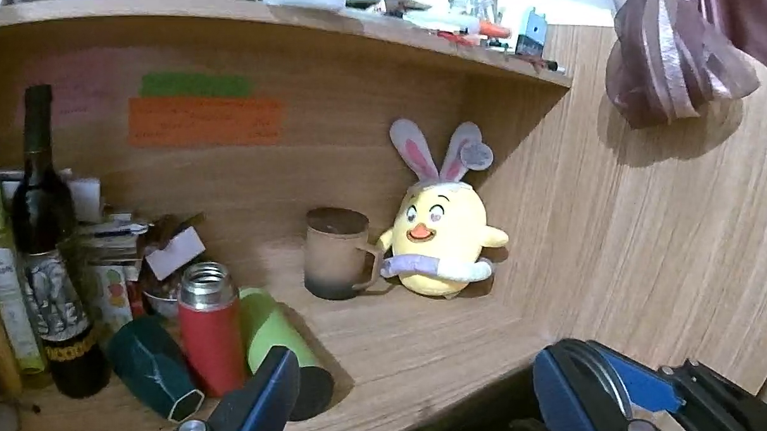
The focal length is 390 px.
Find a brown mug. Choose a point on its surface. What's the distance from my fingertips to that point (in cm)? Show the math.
Where the fingertips would meet: pixel (416, 353), depth ≈ 13.1 cm
Brown mug: pixel (337, 254), depth ≈ 51.9 cm
Ahead = object depth − fingertip depth = 51.9 − 13.1 = 38.8 cm
Right of the fingertips ≈ -10.7 cm
Down from the fingertips ≈ -3.2 cm
Total distance = √(ahead² + right² + down²) = √(38.8² + (-10.7)² + (-3.2)²) = 40.4 cm
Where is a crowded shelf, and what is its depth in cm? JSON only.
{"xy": [292, 14], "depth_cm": 24.7}
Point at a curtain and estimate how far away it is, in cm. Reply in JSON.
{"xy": [671, 33], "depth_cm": 26.2}
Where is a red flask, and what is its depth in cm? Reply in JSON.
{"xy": [209, 330], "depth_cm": 29.9}
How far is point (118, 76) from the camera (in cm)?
32.7
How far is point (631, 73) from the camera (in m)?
0.33
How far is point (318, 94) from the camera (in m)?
0.50
